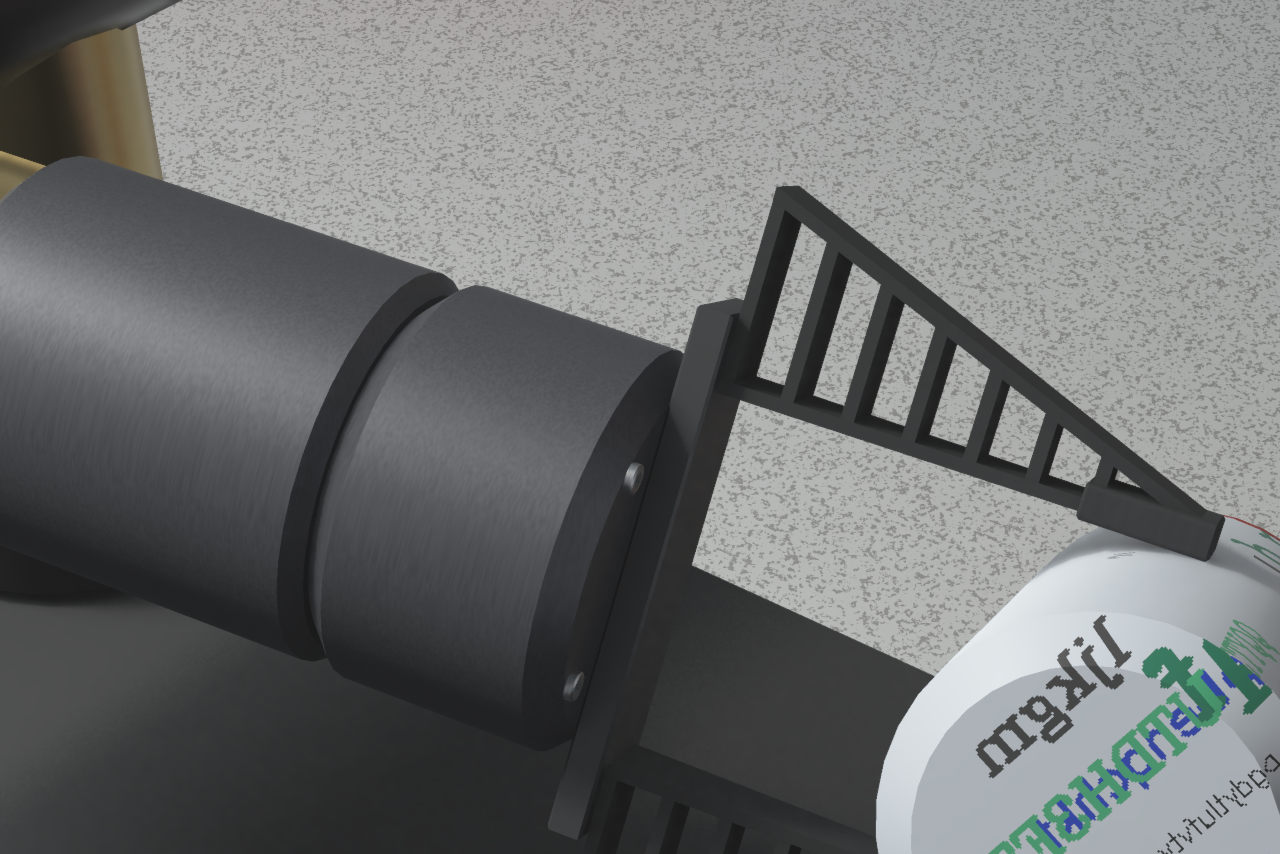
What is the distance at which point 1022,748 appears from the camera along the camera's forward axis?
33.8cm

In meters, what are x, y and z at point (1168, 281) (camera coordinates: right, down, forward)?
(0.354, -0.097, 1.746)

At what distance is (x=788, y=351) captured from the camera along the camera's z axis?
5.575 ft

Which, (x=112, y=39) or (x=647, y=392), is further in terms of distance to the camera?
(x=112, y=39)

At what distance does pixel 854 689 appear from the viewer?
1.899ft

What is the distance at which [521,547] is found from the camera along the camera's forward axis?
0.39 m

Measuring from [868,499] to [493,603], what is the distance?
1.21m

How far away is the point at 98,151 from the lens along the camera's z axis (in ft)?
1.83

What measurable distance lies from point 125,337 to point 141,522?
0.096 ft

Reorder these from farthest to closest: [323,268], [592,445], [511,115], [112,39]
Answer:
1. [511,115]
2. [112,39]
3. [323,268]
4. [592,445]

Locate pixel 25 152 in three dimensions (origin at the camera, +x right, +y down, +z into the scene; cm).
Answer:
(-12.9, -5.8, 54.6)

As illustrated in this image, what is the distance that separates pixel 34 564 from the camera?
1.951ft

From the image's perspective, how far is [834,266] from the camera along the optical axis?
1.308ft

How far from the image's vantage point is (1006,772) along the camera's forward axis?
0.34 m

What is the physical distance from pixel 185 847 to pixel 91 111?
0.16 m

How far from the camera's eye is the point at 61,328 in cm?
41.1

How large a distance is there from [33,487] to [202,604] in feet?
0.11

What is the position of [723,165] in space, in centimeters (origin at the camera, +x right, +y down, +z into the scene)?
(5.9, -18.6, 185.6)

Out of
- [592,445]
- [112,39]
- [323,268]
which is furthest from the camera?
[112,39]

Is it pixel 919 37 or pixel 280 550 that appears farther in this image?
pixel 919 37

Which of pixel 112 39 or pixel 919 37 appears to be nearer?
pixel 112 39

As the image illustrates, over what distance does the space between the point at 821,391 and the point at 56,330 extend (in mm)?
1275
